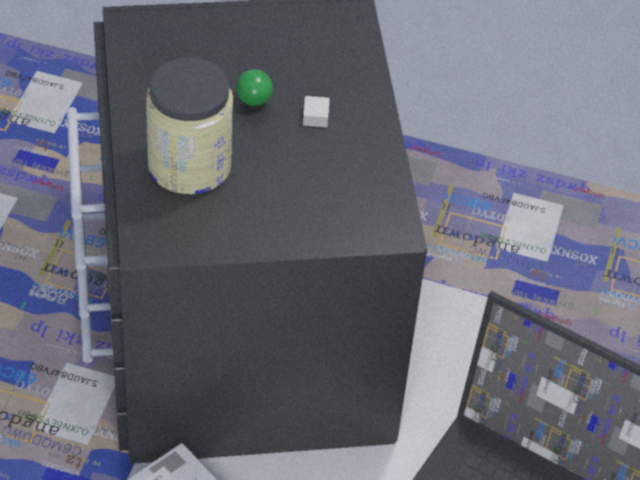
Under 100cm from the camera, the jar located at (x=189, y=125)?
[A] No
[B] Yes
A
i need the depth for the block located at (x=316, y=111)
[A] 108cm
[B] 195cm
[C] 33cm
[D] 59cm
B
Depth to the spot at pixel (x=364, y=247), please.
[A] 358cm
[B] 185cm
B
What's the distance to the ball located at (x=254, y=87) from the camera position?
[A] 302cm
[B] 194cm
B
